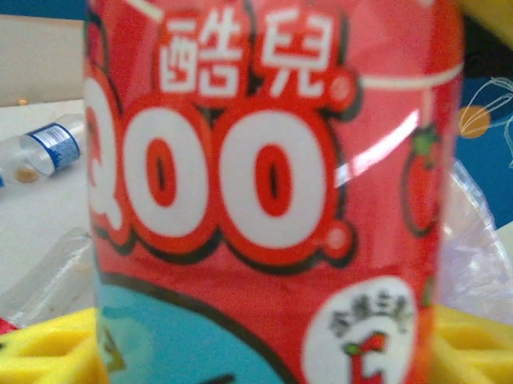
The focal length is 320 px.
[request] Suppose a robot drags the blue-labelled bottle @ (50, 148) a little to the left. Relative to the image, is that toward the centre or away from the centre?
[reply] away from the centre
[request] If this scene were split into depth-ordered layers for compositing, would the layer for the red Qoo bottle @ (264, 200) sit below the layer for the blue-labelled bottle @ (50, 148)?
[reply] no
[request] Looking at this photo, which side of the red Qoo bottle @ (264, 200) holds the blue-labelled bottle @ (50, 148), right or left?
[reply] left
